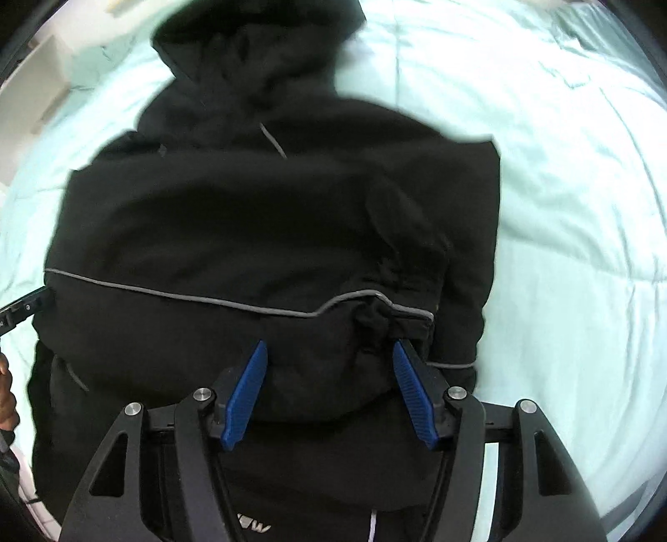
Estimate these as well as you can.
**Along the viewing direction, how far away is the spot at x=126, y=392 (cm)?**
Maybe 11.0 centimeters.

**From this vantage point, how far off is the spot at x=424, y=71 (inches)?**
Depth: 7.5 inches.

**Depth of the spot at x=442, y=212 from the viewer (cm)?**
Approximately 13.2 centimeters.

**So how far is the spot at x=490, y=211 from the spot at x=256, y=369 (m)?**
I'd say 0.154 meters.

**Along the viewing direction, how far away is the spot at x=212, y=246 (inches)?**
5.4 inches.

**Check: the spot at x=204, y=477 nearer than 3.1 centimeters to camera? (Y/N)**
N

